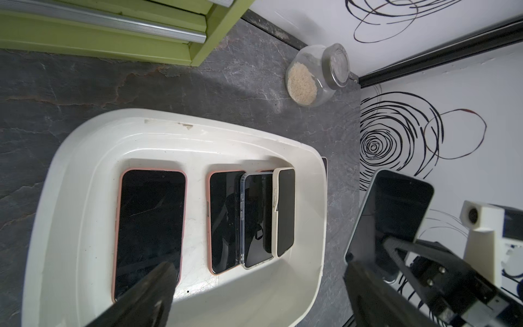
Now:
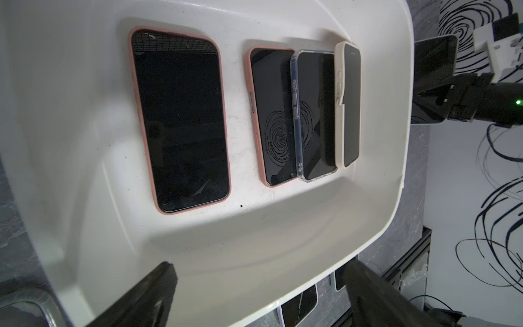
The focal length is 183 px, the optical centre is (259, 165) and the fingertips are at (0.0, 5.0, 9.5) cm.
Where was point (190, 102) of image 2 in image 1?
[158, 213]
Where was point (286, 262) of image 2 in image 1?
out of view
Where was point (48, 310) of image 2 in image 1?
out of view
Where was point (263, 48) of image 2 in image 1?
[221, 172]
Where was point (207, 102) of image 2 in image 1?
[171, 212]
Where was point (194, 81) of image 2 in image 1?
[164, 198]
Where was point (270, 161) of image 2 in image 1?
[217, 253]
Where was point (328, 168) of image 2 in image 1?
[266, 256]
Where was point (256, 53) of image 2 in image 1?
[215, 175]
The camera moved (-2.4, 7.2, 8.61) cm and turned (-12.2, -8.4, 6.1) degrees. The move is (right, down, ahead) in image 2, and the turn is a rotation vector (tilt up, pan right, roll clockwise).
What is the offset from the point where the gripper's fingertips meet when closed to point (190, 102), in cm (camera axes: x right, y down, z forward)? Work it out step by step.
In image 1: (158, 213)
Lens distortion: small, but non-square pixels can throw off triangulation
Depth ~ 17.1 cm
Right of the camera ~ -6.5 cm
Down from the camera ~ -5.5 cm
From the fingertips = (right, down, depth) - fingertips = (-6.5, -5.5, 17.1) - (0.0, 5.0, 9.5) = (-6.5, -10.5, 7.6) cm
Between the fingers? no
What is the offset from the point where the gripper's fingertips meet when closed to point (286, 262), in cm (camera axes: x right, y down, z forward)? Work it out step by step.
In image 1: out of view, so can't triangulate
Depth ~ 20.2 cm
Right of the camera ~ 3.0 cm
Down from the camera ~ 10.0 cm
From the fingertips = (right, down, depth) - fingertips = (3.0, 10.0, 20.2) - (0.0, 5.0, 9.5) = (3.0, 5.0, 10.7) cm
Between the fingers? no
